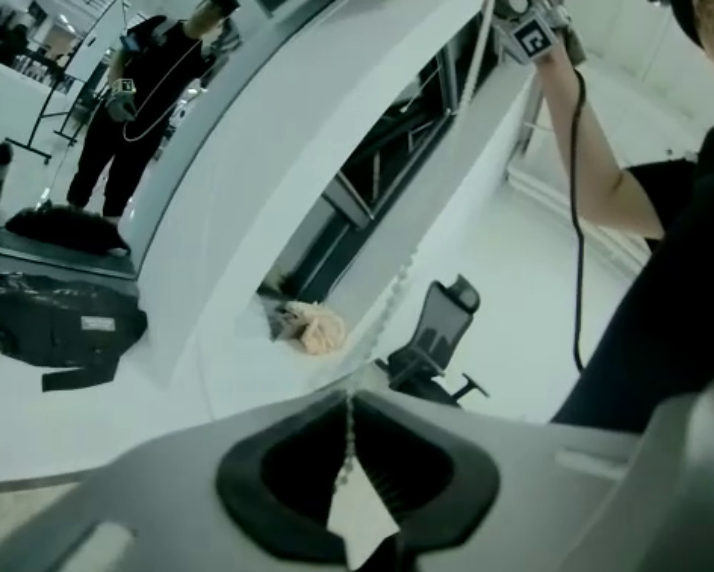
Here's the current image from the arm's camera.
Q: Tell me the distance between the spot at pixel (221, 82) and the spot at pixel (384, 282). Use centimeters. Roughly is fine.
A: 97
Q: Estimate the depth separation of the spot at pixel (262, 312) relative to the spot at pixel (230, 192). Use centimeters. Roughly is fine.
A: 41
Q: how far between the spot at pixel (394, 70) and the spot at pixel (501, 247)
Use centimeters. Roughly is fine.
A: 228
